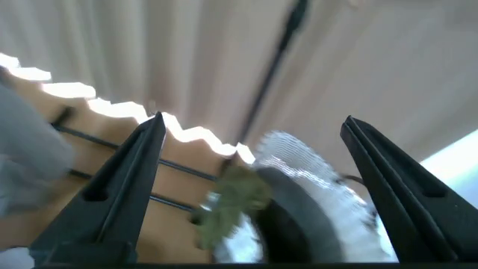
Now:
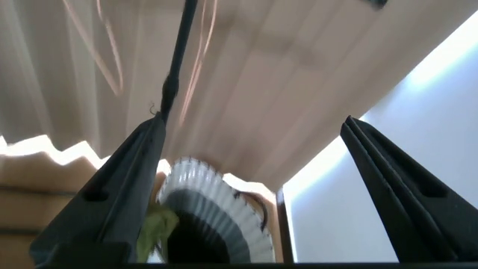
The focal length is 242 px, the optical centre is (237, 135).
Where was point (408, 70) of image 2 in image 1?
out of view
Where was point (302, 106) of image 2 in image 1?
[424, 90]
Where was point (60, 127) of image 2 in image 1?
[150, 92]
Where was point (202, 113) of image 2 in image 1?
[295, 89]
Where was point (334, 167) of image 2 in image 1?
[462, 175]
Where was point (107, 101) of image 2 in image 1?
[198, 66]
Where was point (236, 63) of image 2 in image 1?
[352, 23]
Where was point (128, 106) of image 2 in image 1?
[217, 74]
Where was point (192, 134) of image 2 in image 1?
[278, 115]
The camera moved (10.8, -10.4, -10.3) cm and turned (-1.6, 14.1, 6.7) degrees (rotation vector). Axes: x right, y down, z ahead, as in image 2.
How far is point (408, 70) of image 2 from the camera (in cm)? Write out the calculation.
In image 1: out of view, so can't triangulate
Estimated depth: about 80.8 cm
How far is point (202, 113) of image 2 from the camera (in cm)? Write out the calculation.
In image 1: (295, 89)
Lens distortion: small
Corrected for the turn = (295, 89) rotated by (1.6, -14.1, -6.7) degrees = (229, 80)
Shift in y = 80 - 113 = -33 px
Pixels from centre = 80 - 135 = -55 px
Depth = (focal length * move down - pixels from centre * move ahead) / shift = (242 * (-10.4) - (-55) * (-10.3)) / (-33) = (-2516.8 - 566.5) / (-33) = -3083.3 / (-33) = 93.4 cm
